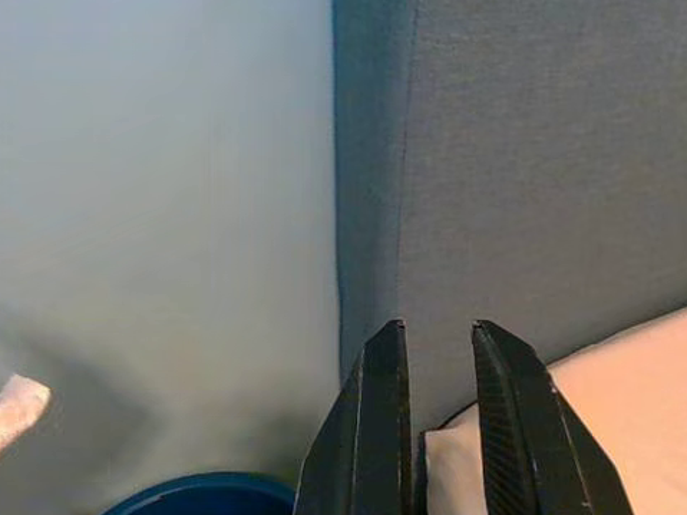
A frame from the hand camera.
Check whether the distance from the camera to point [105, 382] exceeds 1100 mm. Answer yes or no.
No.
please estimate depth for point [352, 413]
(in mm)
80 mm.
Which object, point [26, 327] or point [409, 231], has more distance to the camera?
Point [26, 327].
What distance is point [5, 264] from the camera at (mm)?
355 mm.
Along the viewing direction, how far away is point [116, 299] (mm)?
402 mm.
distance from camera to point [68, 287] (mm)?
382 mm.
